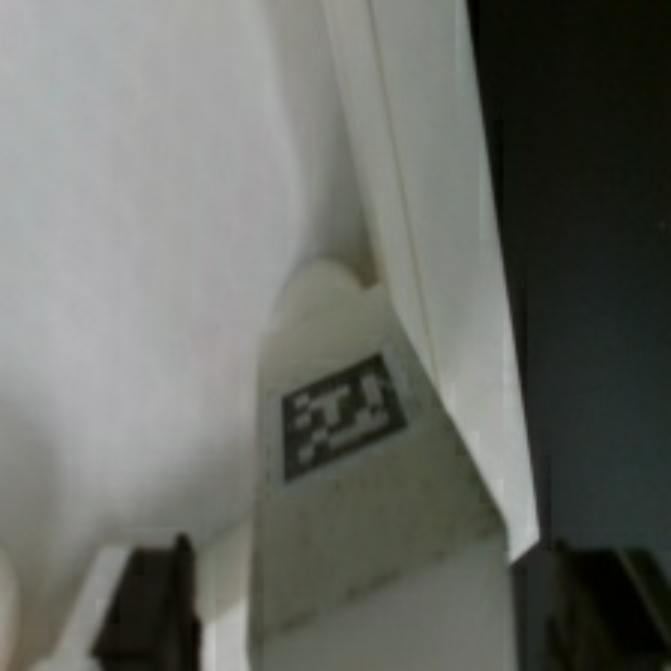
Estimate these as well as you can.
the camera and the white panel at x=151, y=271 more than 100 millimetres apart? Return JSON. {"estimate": true}
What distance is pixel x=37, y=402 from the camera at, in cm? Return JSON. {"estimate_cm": 13.2}
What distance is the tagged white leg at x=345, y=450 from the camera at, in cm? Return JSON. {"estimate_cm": 7.3}
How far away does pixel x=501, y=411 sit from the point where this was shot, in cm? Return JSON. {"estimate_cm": 12.4}
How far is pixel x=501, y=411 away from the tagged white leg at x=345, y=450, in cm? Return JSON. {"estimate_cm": 6.5}
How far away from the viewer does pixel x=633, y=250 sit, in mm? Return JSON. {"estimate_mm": 155}
